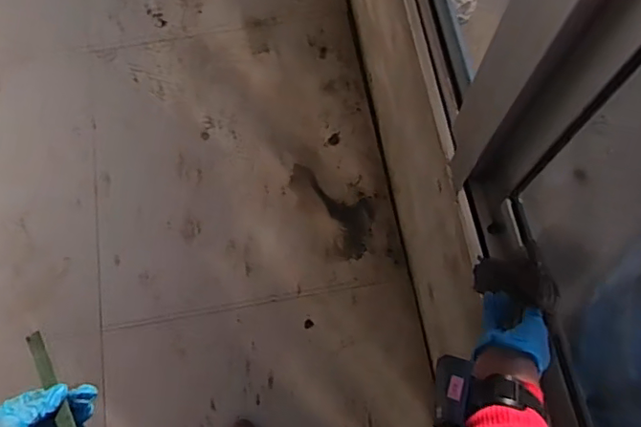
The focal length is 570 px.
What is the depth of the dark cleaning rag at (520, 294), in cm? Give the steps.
Edges: (474, 289), (557, 289)
True size ≈ 10.4 cm
Apparent size = 557 − 474 = 83 px
Depth = focal length × true size ÷ apparent size = 570 × 10.4 ÷ 83 = 71.4 cm
